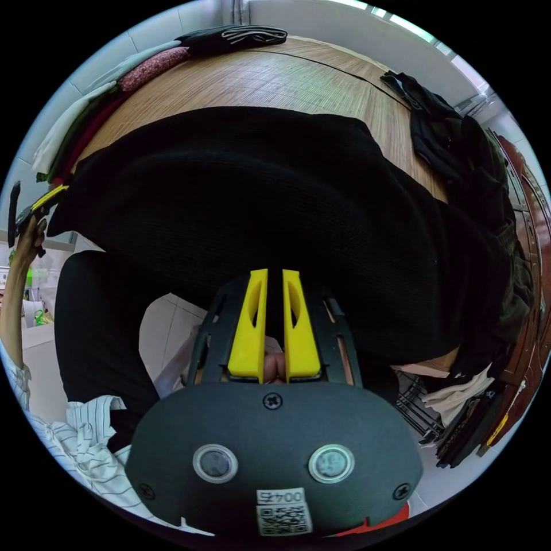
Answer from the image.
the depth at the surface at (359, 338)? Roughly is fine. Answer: Roughly 29 cm.
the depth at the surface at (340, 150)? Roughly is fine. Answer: Roughly 26 cm.
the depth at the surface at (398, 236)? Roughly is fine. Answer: Roughly 29 cm.
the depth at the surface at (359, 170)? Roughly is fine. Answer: Roughly 28 cm.
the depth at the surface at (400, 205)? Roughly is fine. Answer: Roughly 29 cm.
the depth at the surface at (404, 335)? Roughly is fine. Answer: Roughly 31 cm.
